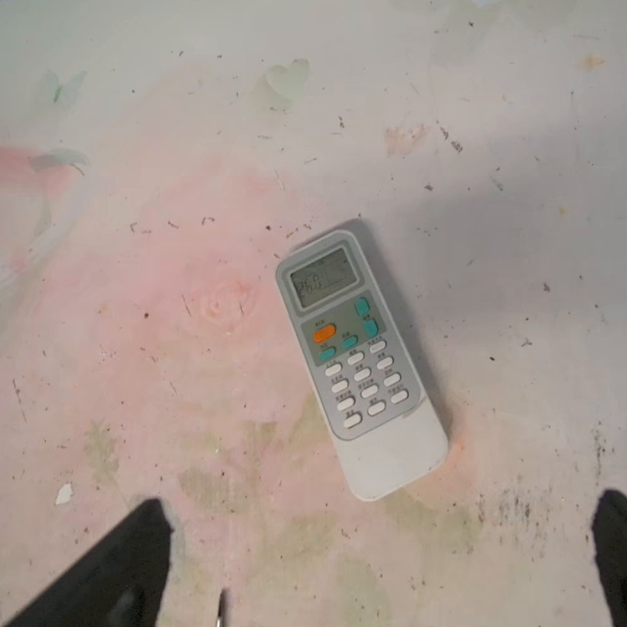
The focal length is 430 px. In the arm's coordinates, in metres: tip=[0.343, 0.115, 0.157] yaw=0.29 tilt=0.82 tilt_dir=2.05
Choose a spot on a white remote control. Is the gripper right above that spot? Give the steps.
White remote control: at (388, 434)
Spot straight below the gripper: (421, 467)
Offset right in the image ≈ -0.017 m
Offset up in the image ≈ 0.014 m
Image right, in the arm's axes = (cos(yaw), sin(yaw)) = (cos(0.29), sin(0.29)) = (0.958, 0.286)
Image up, in the arm's axes = (-sin(yaw), cos(yaw)) = (-0.286, 0.958)
Move = offset right × image right + offset up × image up = -0.017 × (0.958, 0.286) + 0.014 × (-0.286, 0.958) = (-0.020, 0.009) m
New position = tip + move = (0.343, 0.115) + (-0.020, 0.009) = (0.323, 0.124) m
Distance to move = √((-0.020)² + 0.009²) = 0.022 m
Lined up (within 0.02 m)? 0.022 ≥ 0.02, so no
